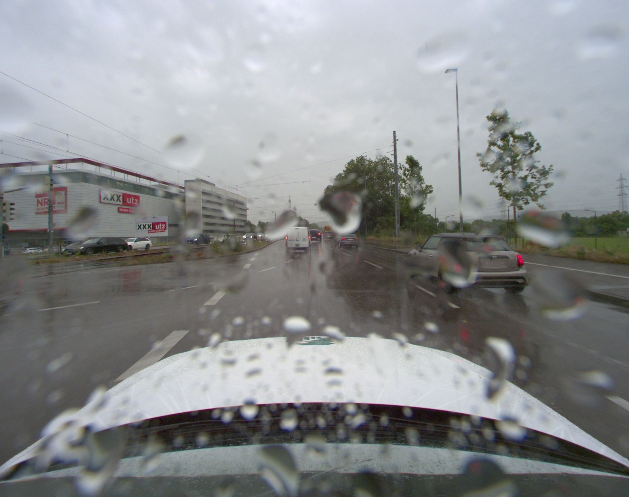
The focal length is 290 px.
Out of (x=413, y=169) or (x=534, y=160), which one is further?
(x=413, y=169)

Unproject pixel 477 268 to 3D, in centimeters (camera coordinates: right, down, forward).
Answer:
(336, 40, 613)

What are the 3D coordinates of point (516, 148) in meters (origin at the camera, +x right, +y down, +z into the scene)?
(10.95, -5.39, 15.65)

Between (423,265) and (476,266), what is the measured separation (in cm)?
227

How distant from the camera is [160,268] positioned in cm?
1472

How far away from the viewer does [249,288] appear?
7756 mm

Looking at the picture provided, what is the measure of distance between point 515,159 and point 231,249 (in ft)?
56.4

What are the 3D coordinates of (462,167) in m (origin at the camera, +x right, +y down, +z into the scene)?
(10.00, -5.42, 19.53)

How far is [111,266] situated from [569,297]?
16513 mm

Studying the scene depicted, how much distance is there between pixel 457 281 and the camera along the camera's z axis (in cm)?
644

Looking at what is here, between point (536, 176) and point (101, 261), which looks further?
point (101, 261)

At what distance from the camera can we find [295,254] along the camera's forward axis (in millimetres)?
18590

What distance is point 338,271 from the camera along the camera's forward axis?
1052cm

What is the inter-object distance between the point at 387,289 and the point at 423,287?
914 millimetres

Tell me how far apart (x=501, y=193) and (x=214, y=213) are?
15.9 metres

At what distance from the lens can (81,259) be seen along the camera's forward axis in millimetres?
19439

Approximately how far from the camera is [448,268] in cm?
665

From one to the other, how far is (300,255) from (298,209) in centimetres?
294

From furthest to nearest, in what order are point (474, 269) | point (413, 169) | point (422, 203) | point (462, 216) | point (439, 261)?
1. point (413, 169)
2. point (422, 203)
3. point (462, 216)
4. point (439, 261)
5. point (474, 269)

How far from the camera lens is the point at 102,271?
11970mm

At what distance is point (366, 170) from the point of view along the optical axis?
156 ft

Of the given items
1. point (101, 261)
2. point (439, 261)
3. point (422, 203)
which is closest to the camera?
point (439, 261)

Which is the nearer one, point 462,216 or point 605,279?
point 605,279
